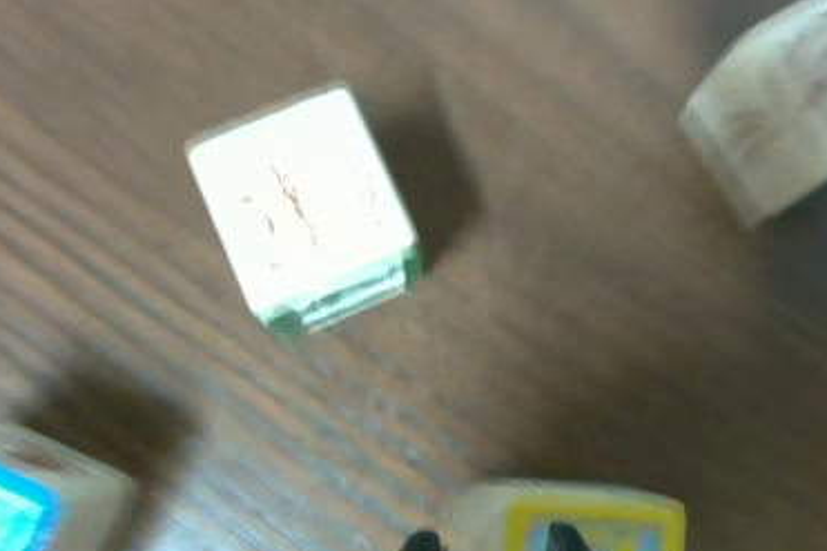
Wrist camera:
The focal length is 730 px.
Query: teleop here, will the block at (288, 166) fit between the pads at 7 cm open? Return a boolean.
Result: True
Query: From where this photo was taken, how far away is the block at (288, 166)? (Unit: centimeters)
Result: 12.1 cm.
